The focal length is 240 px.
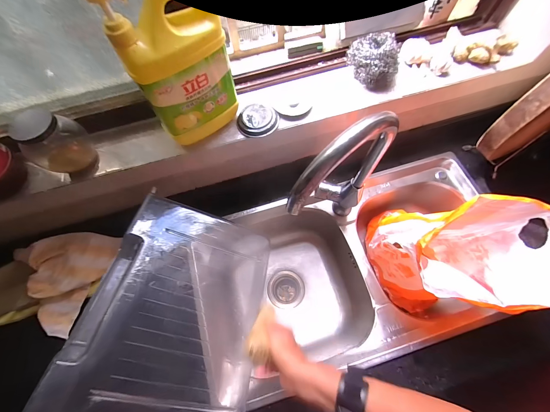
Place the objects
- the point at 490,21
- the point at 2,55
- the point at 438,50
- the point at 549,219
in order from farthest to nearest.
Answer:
1. the point at 490,21
2. the point at 438,50
3. the point at 549,219
4. the point at 2,55

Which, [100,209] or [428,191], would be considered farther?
[428,191]

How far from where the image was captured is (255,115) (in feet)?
1.577

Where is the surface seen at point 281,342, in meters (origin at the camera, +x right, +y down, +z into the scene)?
(0.011, 0.219, 0.388)

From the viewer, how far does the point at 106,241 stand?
58.3cm

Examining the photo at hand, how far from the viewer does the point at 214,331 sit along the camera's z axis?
639 millimetres

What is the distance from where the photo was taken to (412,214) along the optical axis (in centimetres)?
56.4

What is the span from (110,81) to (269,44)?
1.273 ft

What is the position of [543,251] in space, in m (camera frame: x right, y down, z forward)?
(0.505, 0.085, 0.455)

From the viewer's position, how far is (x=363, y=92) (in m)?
0.516

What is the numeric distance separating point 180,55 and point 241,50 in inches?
13.72

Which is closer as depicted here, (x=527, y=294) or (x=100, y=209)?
(x=527, y=294)

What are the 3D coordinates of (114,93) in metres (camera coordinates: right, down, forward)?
(-0.302, -0.211, 0.453)

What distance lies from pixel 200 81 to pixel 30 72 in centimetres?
27.5

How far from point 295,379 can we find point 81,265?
50.9cm

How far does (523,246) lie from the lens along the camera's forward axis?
1.586 feet

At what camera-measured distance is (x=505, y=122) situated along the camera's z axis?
0.457 m

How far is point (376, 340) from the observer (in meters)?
0.648

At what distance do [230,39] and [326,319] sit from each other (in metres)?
0.779

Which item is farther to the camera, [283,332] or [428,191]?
[428,191]

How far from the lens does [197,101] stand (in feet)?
1.283

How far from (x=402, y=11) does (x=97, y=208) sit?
81.9cm

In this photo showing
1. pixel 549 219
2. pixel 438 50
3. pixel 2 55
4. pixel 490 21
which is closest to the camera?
pixel 2 55
